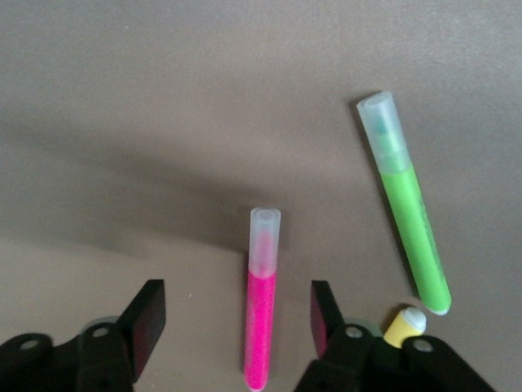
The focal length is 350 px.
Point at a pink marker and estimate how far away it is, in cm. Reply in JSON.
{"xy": [259, 319], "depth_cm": 20.5}
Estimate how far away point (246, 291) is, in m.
0.209
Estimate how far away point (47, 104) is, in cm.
16.4
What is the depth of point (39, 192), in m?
0.183
